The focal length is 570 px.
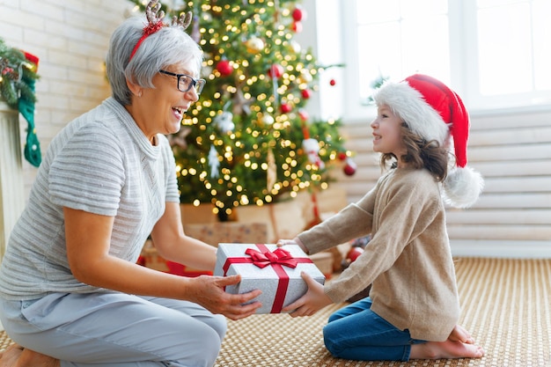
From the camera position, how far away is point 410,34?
13.7 feet

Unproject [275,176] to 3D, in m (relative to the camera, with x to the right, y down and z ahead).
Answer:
(0.00, -0.04, 3.19)

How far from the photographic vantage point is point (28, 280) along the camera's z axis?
142 cm

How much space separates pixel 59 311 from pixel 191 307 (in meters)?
0.41

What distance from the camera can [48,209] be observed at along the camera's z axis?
55.6 inches

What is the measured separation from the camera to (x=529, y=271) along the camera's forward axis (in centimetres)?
313

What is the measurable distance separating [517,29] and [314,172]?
5.86 feet

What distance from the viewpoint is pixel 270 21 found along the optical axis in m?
3.35

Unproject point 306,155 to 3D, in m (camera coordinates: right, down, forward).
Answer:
(0.18, -0.16, 3.18)

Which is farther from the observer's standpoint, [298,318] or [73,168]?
[298,318]

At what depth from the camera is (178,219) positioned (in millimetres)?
1780

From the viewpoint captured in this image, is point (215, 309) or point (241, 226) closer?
point (215, 309)

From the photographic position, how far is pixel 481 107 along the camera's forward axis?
3.88m

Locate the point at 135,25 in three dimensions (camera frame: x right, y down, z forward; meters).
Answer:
(-0.36, -0.40, 1.44)

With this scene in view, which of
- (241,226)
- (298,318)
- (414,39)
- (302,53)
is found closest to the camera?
(298,318)

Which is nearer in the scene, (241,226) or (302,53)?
(241,226)

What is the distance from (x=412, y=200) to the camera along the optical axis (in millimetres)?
1625

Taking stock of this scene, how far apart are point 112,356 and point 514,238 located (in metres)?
2.97

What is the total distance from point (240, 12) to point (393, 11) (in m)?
1.54

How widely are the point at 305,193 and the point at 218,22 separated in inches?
44.1

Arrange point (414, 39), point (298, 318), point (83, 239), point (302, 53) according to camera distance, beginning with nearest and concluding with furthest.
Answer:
point (83, 239), point (298, 318), point (302, 53), point (414, 39)

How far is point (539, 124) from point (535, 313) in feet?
5.58

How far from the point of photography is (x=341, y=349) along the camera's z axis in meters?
1.81
